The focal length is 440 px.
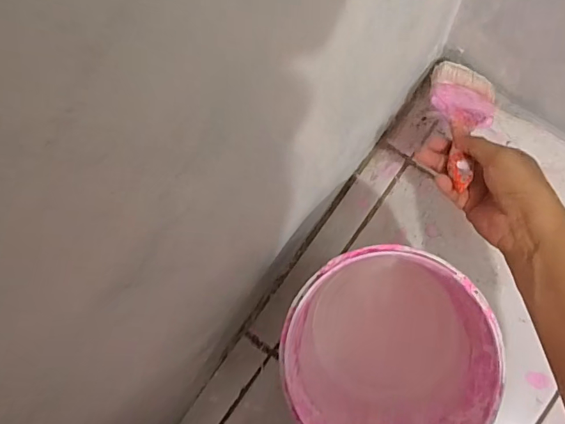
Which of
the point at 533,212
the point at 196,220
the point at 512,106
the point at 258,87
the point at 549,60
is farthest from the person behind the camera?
the point at 512,106

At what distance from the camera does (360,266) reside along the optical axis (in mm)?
560

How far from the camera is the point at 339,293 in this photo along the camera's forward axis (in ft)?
1.843

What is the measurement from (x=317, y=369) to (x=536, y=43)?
1.438ft

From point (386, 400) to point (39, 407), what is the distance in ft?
1.239

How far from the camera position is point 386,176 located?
1.844ft

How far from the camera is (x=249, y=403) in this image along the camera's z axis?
571 millimetres

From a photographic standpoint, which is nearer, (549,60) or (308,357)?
(549,60)

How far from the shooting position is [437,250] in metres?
0.544

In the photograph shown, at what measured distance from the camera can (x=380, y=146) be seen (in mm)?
567

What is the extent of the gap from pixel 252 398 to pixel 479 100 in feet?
1.495

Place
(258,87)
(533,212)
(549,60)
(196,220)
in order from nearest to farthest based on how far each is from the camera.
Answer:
(258,87) → (196,220) → (533,212) → (549,60)

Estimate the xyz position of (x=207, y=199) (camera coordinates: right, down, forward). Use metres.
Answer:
(-0.034, -0.006, 0.208)

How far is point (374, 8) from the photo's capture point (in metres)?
0.237

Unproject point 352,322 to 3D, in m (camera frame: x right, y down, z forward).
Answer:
(0.091, 0.141, 0.560)

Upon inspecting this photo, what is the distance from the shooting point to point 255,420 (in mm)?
563

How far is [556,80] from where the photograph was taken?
1.437 ft

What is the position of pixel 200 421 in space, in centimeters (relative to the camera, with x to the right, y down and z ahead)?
(-10.1, 26.5, 58.2)

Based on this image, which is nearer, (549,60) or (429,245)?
(549,60)

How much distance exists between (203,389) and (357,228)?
0.931ft

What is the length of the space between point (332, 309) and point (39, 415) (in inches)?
14.74

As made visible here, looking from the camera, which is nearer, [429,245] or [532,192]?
[532,192]

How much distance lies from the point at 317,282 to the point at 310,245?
19.8 cm
